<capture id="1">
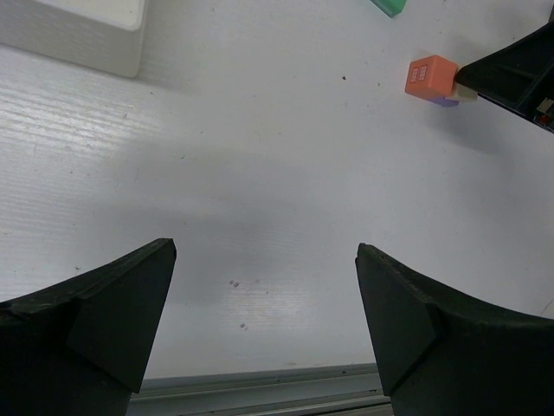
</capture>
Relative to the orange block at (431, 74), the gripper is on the left.
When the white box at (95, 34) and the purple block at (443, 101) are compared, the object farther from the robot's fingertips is the purple block.
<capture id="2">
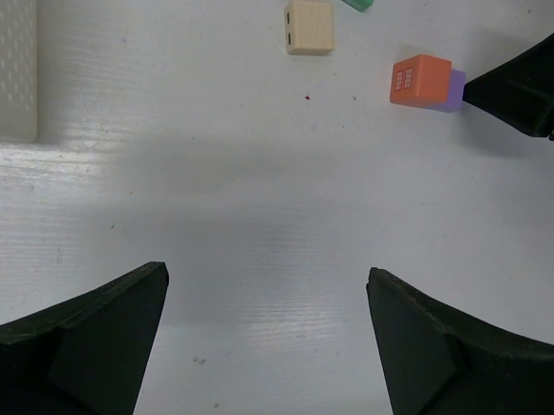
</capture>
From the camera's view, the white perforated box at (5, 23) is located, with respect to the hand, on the left.
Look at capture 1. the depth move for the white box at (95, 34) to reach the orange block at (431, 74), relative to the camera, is farther
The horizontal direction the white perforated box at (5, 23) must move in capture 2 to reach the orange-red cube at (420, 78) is right.
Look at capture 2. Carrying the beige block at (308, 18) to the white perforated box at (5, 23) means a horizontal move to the left in the frame.
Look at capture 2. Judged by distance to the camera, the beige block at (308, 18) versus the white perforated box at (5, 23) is farther.
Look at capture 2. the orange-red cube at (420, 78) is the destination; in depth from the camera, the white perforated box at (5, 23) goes farther
